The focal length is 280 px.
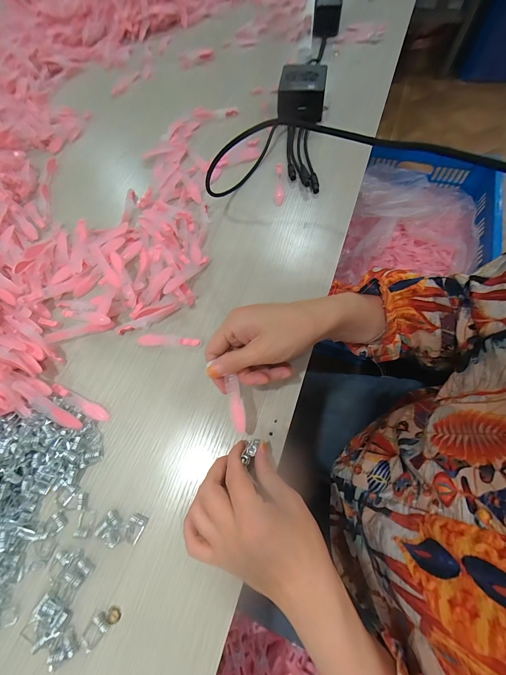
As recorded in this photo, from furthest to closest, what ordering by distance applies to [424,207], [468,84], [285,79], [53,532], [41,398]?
[468,84]
[424,207]
[285,79]
[41,398]
[53,532]

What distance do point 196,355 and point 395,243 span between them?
811mm

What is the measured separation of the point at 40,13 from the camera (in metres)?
0.621

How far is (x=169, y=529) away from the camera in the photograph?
26.1cm

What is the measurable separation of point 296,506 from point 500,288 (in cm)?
26.1

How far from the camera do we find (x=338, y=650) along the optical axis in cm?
19.5

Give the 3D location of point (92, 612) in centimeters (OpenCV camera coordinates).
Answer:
(-13.8, 23.6, 23.9)

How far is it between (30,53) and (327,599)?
1015mm

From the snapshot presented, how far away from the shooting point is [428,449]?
24.4cm

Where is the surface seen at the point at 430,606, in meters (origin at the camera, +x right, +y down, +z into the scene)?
(0.127, 0.192, 0.199)

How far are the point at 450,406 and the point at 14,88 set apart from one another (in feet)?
3.020

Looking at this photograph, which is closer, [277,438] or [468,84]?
[277,438]

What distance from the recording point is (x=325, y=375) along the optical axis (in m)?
0.547

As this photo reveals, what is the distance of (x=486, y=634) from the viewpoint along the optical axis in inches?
6.48

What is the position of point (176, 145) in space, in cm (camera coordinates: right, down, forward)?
(-12.8, -32.0, 46.4)

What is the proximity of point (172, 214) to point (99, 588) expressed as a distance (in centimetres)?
42.0

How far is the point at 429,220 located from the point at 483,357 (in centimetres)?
80.3

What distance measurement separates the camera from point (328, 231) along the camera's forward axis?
0.380m

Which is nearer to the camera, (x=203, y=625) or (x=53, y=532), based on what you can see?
(x=203, y=625)

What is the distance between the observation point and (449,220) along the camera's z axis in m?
0.879

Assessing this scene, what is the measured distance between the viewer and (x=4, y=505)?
264mm

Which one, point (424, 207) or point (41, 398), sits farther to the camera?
point (424, 207)

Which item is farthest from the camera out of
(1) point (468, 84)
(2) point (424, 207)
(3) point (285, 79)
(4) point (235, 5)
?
(1) point (468, 84)
